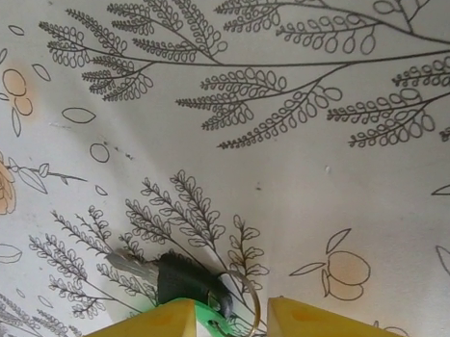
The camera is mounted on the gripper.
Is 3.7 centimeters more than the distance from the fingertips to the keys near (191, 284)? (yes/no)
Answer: yes
